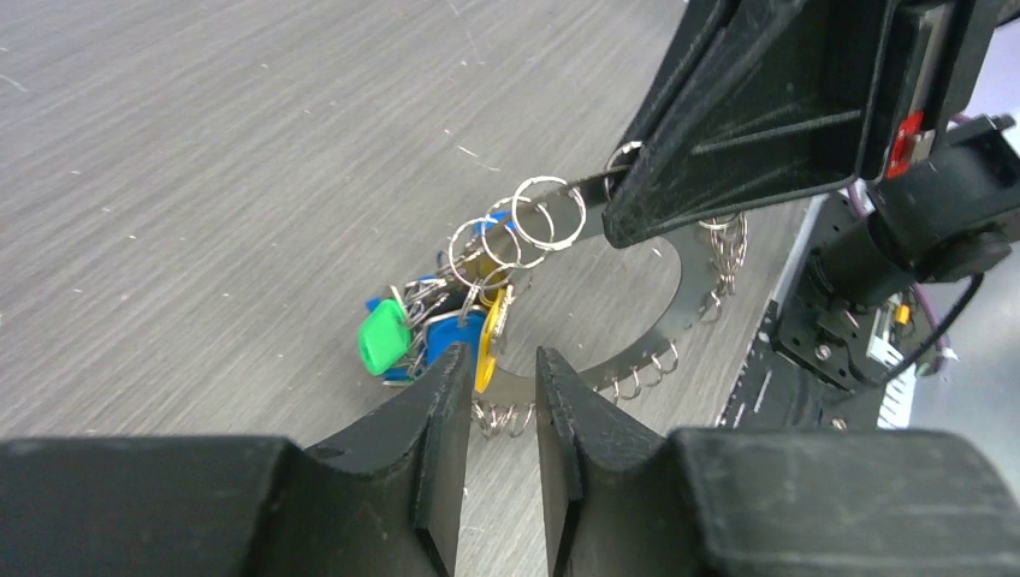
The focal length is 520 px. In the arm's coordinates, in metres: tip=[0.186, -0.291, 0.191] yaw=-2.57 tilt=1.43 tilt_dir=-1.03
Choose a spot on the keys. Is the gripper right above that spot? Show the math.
Keys: pixel (433, 325)
Going straight down, the gripper lands at: (437, 481)
Error right in the picture ≈ -0.018 m
Error up in the picture ≈ 0.022 m
Picture right, in the arm's axes = (cos(yaw), sin(yaw)) = (cos(-2.57), sin(-2.57)) = (-0.841, -0.541)
Picture up, in the arm's axes = (-sin(yaw), cos(yaw)) = (0.541, -0.841)
Move = error right × picture right + error up × picture up = -0.018 × (-0.841, -0.541) + 0.022 × (0.541, -0.841) = (0.027, -0.009) m
Target = tip + move = (0.186, -0.291) + (0.027, -0.009) = (0.213, -0.300) m
Length of the move = √(0.027² + (-0.009)²) = 0.028 m
Lined up (within 0.02 m)? 0.028 ≥ 0.02, so no
